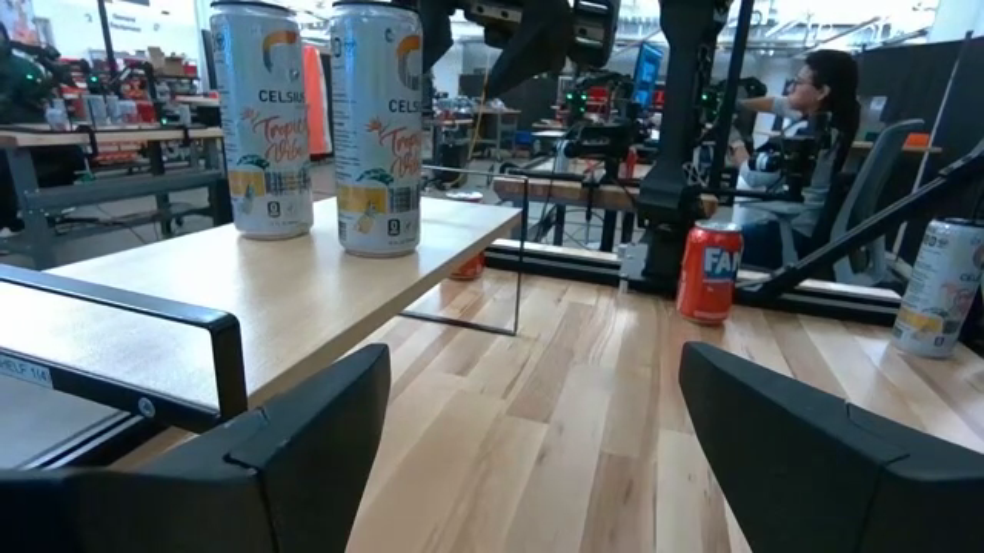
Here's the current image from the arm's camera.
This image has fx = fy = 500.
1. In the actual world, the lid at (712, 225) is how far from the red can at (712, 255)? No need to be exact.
4cm
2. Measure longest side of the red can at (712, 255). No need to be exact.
13cm
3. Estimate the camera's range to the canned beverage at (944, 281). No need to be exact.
53cm
